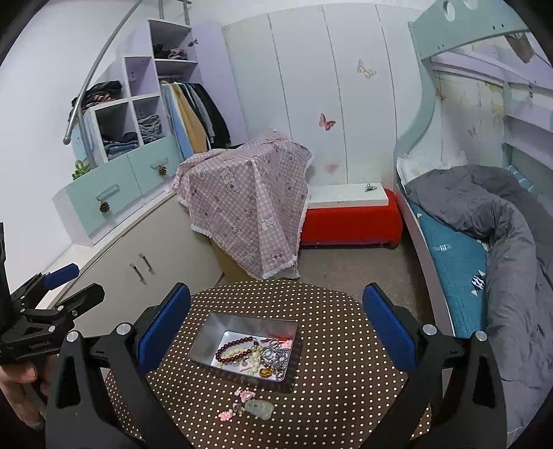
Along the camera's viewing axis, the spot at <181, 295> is 9.6 cm out.
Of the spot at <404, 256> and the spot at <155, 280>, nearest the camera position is the spot at <155, 280>.
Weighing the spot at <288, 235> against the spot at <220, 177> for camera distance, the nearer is the spot at <220, 177>.
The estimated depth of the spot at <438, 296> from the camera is 62.4 cm.
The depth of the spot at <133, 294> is 75.5 cm.
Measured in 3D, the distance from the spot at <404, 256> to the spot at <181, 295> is 155.1 cm.
